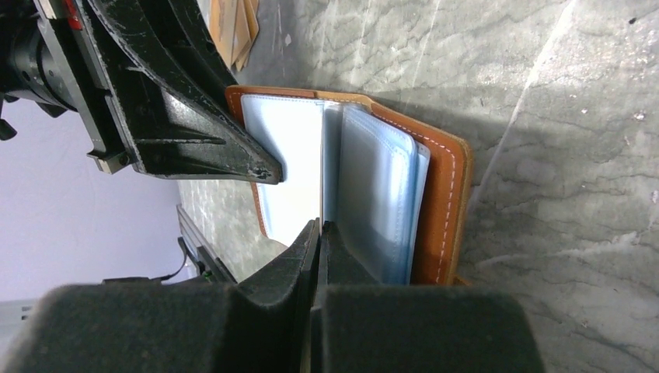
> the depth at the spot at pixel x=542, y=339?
101 mm, roughly.
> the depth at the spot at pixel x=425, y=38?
116 mm, roughly.
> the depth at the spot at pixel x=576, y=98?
82 mm, roughly.
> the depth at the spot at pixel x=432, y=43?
114 mm, roughly.
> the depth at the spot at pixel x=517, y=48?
91 mm, roughly.
